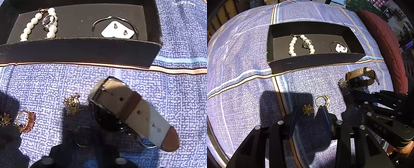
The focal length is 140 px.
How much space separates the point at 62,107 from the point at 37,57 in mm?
63

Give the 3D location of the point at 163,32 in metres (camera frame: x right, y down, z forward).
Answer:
(0.076, -0.065, 0.157)

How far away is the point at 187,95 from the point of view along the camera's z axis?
0.12m

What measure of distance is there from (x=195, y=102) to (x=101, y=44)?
4.23 inches

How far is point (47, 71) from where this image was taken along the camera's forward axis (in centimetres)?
14.7

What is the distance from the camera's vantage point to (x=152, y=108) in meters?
0.07

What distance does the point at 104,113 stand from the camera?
0.12 metres

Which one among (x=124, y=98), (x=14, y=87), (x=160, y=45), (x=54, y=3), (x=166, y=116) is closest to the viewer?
(x=124, y=98)

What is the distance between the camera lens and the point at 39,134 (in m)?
0.12

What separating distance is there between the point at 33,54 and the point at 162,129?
0.449ft

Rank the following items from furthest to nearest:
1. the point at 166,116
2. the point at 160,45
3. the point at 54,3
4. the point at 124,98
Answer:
the point at 54,3, the point at 166,116, the point at 160,45, the point at 124,98

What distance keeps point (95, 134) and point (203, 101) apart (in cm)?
11.4

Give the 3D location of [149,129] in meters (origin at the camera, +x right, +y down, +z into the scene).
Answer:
(0.026, 0.024, 0.072)

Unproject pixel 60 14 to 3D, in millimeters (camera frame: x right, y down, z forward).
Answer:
(-55, -97, 171)

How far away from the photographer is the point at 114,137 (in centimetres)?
12.0

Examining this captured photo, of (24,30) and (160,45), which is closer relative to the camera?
(160,45)

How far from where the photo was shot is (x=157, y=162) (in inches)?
4.28

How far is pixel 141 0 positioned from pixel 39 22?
0.469 feet

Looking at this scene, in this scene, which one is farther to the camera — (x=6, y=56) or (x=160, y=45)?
(x=6, y=56)

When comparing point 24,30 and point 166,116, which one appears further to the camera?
point 24,30

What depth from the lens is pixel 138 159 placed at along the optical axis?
111 millimetres

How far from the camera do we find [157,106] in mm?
128

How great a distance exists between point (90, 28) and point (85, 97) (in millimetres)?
83
